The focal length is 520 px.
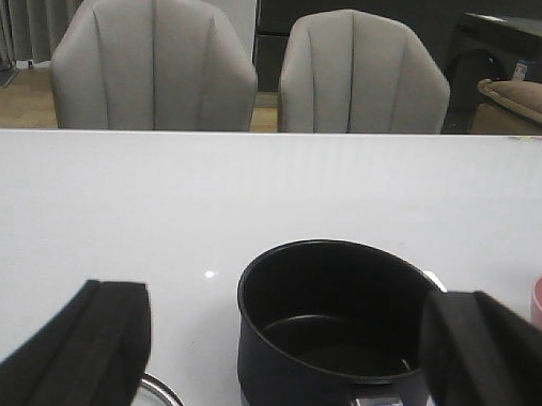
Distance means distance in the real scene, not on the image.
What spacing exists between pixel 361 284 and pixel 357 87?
105.1cm

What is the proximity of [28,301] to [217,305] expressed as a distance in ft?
0.575

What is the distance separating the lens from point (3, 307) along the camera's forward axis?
1.623 feet

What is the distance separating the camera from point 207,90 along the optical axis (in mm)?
1329

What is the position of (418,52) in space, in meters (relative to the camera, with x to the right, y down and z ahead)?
(0.394, -0.401, 1.390)

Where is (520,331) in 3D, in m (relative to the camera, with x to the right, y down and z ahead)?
(0.041, 0.021, 0.087)

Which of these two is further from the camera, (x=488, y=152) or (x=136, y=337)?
(x=488, y=152)

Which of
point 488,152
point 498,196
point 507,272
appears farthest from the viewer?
point 488,152

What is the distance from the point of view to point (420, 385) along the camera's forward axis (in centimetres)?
35.4

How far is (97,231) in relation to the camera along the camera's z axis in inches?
24.34

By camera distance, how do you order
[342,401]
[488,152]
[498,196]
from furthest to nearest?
1. [488,152]
2. [498,196]
3. [342,401]

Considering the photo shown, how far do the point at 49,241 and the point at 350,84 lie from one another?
1.027m

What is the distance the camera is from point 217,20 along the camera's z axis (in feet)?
4.333

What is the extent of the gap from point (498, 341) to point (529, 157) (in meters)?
1.001

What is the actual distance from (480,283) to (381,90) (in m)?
0.927

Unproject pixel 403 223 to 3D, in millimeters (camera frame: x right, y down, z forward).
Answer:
(180, 28, 706)

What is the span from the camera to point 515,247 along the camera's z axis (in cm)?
67.6

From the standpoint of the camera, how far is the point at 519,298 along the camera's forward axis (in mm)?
575

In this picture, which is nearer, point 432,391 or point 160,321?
point 432,391

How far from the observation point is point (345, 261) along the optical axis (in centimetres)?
46.8

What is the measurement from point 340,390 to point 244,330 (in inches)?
3.39

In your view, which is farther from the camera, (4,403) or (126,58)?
(126,58)

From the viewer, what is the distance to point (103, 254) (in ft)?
1.897
